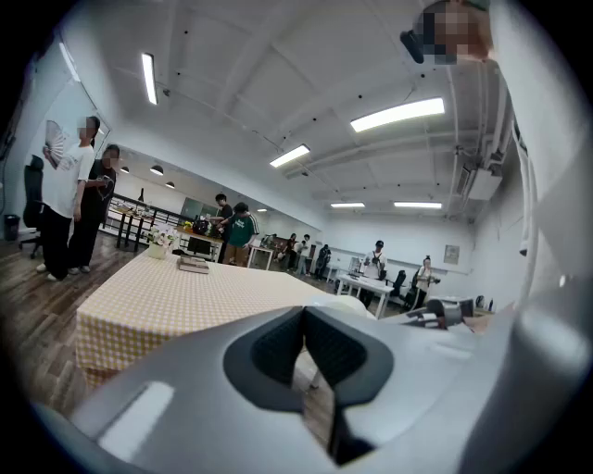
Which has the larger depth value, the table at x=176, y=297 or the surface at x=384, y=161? The surface at x=384, y=161
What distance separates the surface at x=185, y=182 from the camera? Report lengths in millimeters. 3991 mm
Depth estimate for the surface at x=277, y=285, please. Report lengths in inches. 36.6 in
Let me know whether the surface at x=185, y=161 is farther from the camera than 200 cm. Yes
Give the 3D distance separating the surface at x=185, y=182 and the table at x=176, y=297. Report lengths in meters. 5.544 m
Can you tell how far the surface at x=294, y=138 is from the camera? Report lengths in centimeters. 302.8 cm
